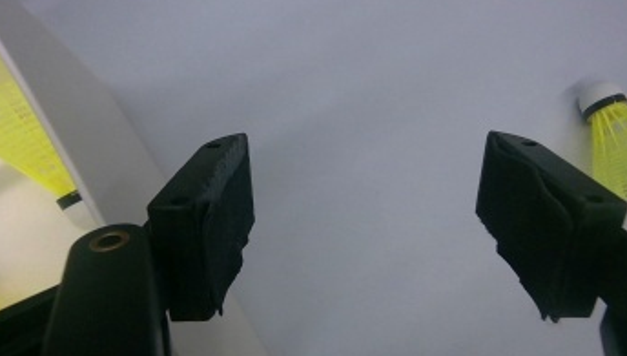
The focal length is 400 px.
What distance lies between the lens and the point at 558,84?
280mm

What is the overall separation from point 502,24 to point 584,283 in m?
0.27

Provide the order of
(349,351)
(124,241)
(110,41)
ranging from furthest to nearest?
(110,41), (349,351), (124,241)

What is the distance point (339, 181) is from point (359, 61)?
0.282 feet

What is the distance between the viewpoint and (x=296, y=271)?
0.24m

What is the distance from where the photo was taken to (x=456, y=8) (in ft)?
0.94

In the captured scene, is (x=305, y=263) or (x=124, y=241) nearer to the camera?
(x=124, y=241)

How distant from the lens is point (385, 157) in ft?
0.86

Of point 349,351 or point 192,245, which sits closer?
point 192,245

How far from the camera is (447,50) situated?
278 millimetres

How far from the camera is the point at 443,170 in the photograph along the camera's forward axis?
0.26m

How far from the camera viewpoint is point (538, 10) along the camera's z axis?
0.29m

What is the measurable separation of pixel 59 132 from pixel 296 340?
0.18 meters

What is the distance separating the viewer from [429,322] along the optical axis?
24.5 centimetres

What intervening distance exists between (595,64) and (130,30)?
33.4 cm

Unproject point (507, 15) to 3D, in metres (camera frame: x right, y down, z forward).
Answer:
(0.146, -0.122, 0.287)

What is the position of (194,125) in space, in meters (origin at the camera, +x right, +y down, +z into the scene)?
(-0.075, -0.034, 0.257)

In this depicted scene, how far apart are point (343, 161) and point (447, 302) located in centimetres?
11.2

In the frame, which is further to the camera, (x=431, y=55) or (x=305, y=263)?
(x=431, y=55)

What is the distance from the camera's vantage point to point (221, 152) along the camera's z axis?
0.10 m

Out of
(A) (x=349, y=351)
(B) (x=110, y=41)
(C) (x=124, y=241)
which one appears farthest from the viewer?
(B) (x=110, y=41)

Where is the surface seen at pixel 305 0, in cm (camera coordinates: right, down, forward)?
(-0.5, -12.4, 27.7)

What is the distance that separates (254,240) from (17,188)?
13.9 centimetres
